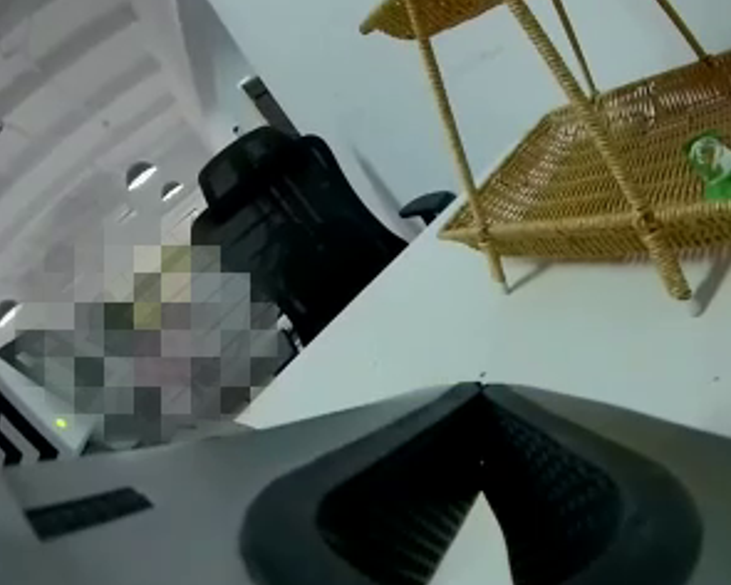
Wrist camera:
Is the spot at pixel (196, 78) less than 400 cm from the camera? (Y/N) Y
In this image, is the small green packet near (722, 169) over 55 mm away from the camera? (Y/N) Y
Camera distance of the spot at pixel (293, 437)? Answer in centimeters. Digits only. 8.6
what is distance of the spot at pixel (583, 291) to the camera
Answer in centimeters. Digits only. 21.8
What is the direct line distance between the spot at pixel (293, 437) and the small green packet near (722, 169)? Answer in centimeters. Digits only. 21.1
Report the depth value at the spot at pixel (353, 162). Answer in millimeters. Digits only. 1440
